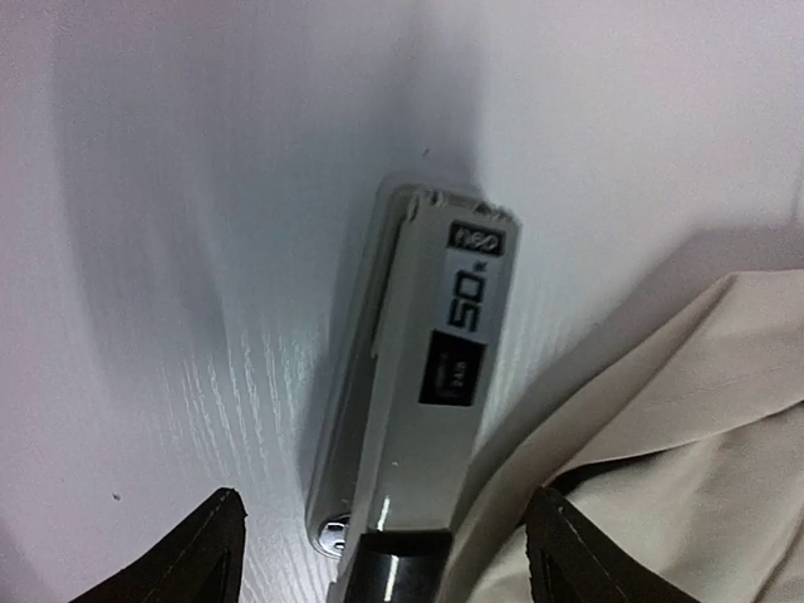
Measured from the fingertips, the grey stapler at [427, 377] is 3.4 cm away.
